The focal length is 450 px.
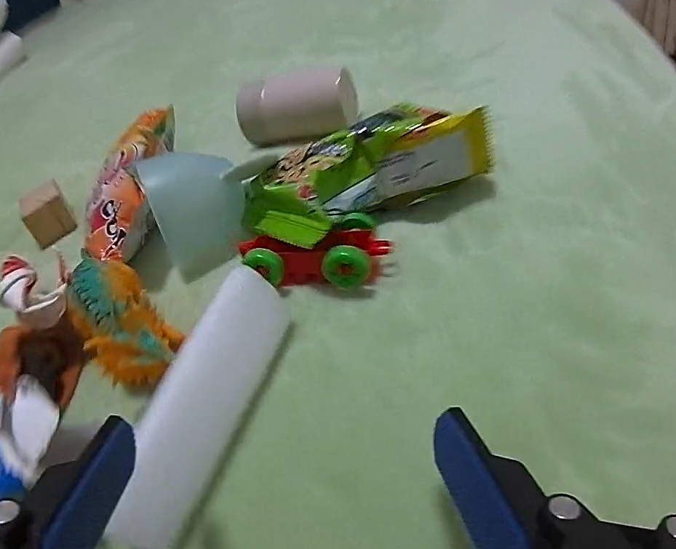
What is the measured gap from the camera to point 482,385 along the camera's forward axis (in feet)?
0.527

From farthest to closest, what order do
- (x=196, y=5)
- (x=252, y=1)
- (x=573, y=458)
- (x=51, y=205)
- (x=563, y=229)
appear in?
(x=196, y=5) → (x=252, y=1) → (x=51, y=205) → (x=563, y=229) → (x=573, y=458)

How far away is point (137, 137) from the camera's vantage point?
10.52 inches

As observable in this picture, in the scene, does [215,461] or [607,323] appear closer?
[215,461]

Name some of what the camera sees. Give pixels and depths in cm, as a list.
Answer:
- beige cylindrical container (298, 105): 28.0 cm
- green snack bag (367, 163): 21.5 cm
- white plastic tube (207, 411): 14.9 cm
- orange snack packet (127, 185): 23.0 cm
- small wooden block (49, 212): 27.6 cm

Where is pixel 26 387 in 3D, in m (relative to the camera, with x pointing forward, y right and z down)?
(0.145, -0.125, 0.045)

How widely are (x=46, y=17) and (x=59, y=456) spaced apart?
2.150 metres

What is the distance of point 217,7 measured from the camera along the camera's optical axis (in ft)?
2.316

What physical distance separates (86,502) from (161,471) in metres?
0.065

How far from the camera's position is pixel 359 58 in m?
0.401

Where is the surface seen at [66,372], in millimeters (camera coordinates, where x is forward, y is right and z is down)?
(194, -138, 49)

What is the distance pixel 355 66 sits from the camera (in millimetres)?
389

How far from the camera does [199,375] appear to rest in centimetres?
15.2

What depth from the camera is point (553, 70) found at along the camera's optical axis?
1.081 ft

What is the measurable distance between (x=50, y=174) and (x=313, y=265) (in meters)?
0.332

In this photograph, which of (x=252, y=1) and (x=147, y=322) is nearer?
(x=147, y=322)

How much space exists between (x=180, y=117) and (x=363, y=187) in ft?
0.816

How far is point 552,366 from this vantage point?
16.2cm
